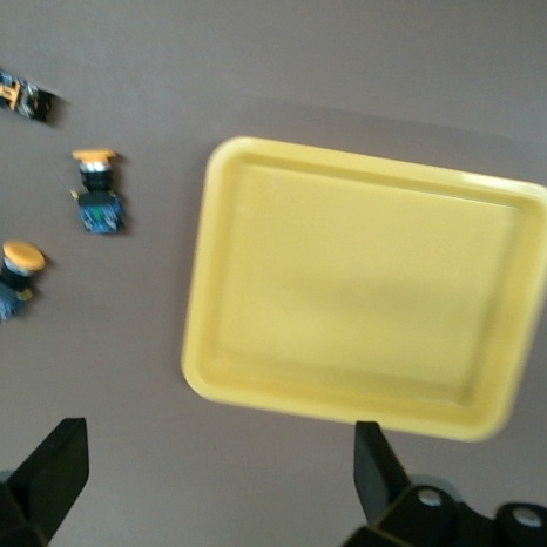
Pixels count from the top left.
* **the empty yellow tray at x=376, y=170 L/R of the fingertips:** right
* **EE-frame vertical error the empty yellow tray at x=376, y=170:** up: 0.119 meters
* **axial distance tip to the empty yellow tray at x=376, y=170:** 0.277 meters
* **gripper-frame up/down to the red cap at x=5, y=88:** up: 0.191 meters
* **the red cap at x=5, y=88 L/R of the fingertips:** left
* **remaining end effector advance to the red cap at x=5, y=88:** 0.268 meters
